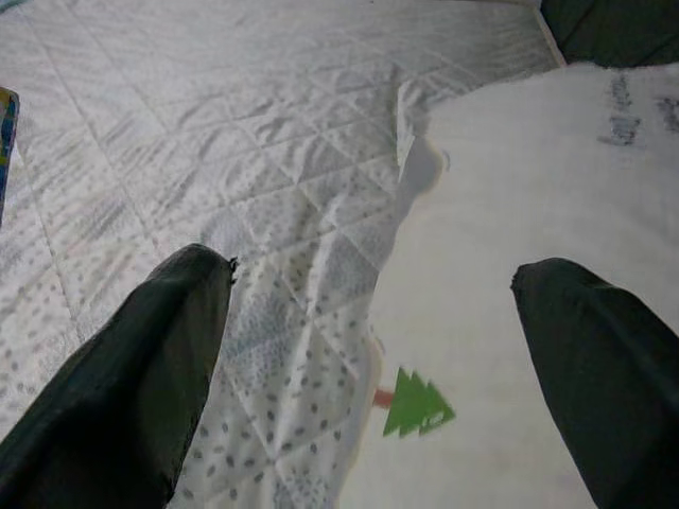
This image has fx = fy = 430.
* **farther of pixel (x=546, y=282) and pixel (x=121, y=217):** pixel (x=121, y=217)
* **viewer distance to pixel (x=72, y=163):** 59 centimeters
* **pixel (x=46, y=147) depth estimate:** 61 centimeters
* **camera-to-pixel (x=23, y=282) distance:** 44 centimeters
* **estimated depth of pixel (x=312, y=36):** 93 centimeters
* **pixel (x=196, y=260) range from camera:** 9 centimeters
